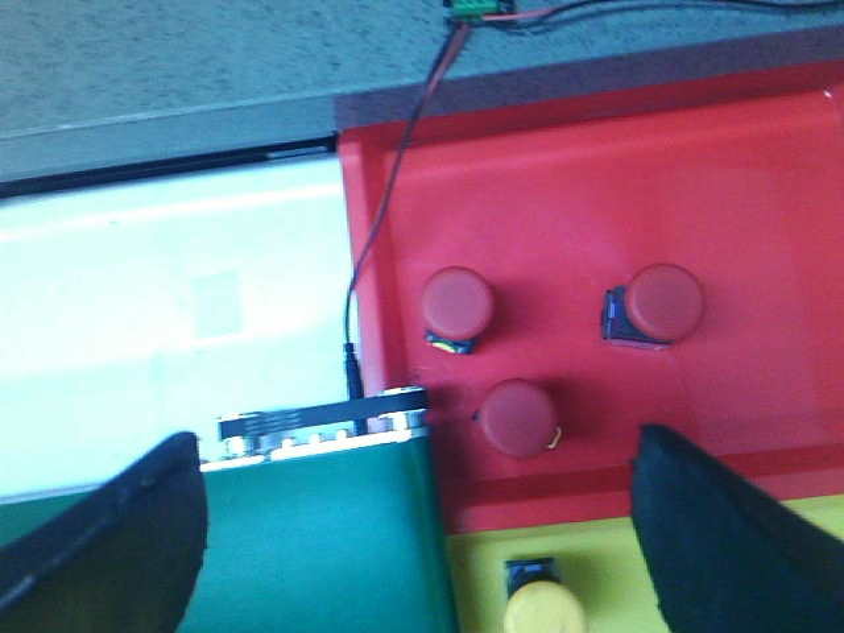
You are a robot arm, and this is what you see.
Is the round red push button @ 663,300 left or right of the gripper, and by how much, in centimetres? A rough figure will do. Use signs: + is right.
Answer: 12
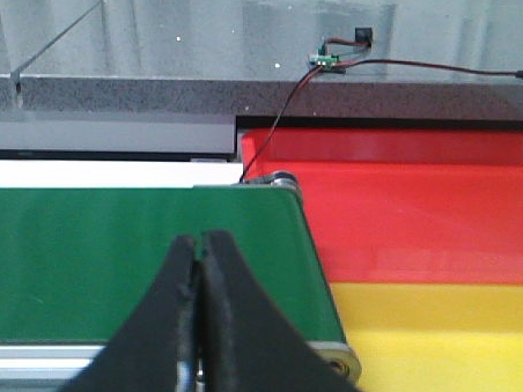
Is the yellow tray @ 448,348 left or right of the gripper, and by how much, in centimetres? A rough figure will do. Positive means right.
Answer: 15
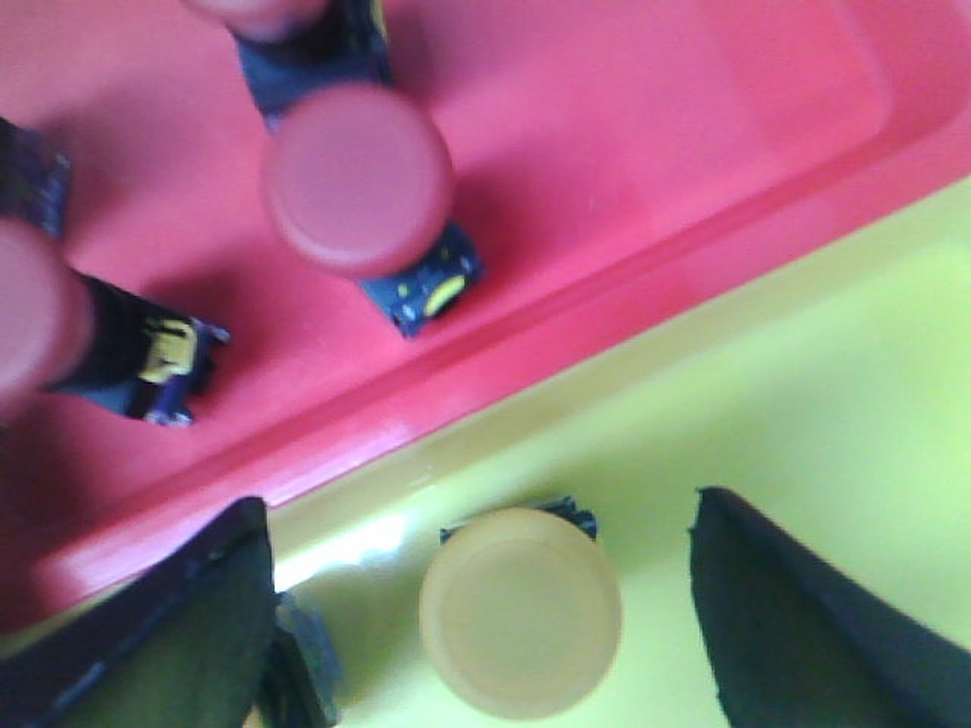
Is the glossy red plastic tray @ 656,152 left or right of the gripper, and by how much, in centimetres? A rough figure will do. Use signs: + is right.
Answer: 5
